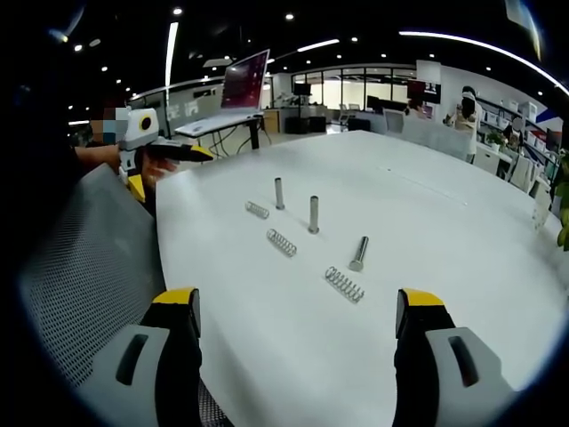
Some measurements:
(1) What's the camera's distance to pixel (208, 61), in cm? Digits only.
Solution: 349.0
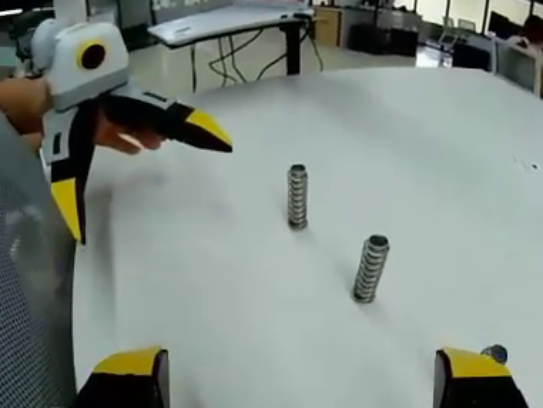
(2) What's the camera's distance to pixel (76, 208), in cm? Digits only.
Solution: 17.8
